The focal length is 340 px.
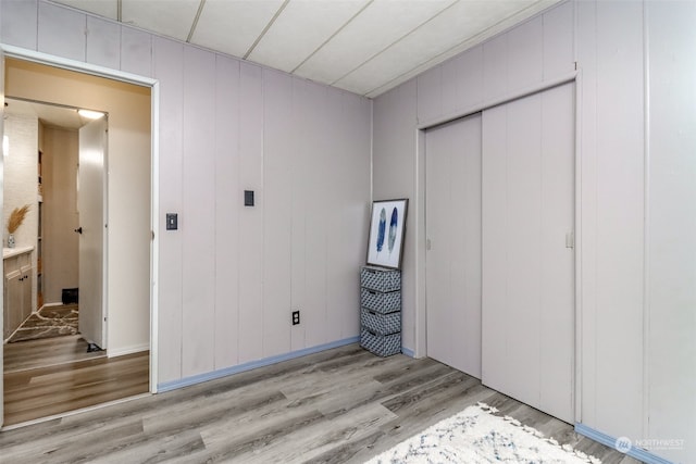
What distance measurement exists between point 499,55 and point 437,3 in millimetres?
628

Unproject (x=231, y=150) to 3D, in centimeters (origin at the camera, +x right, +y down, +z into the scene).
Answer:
(-91, -64, 268)

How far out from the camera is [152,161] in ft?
7.85

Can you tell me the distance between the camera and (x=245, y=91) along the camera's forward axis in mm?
2740

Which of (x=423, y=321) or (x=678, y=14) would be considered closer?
(x=678, y=14)

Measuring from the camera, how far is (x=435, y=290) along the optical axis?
9.73 ft

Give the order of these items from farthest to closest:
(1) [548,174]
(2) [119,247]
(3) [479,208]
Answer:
(2) [119,247] > (3) [479,208] > (1) [548,174]

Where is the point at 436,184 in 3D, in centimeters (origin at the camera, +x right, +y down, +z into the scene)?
(76, -41, 295)

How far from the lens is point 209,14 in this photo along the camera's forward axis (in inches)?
84.0

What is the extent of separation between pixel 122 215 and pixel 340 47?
7.97ft

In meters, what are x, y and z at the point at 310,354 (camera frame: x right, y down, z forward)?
(-0.34, 1.10, 3.09)

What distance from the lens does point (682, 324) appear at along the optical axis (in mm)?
1600

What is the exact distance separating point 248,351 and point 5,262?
8.26 feet

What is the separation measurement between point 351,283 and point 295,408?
1.41 m

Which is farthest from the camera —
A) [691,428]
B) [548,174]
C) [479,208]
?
[479,208]

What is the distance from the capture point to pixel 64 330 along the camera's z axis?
3.69m

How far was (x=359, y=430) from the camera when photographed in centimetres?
194

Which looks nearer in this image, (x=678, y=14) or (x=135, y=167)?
(x=678, y=14)

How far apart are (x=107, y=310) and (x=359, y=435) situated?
2.55 metres

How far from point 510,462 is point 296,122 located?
2.78 m

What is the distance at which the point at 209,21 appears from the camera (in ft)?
7.22

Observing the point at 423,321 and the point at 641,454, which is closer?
the point at 641,454

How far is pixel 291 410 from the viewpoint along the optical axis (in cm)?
216
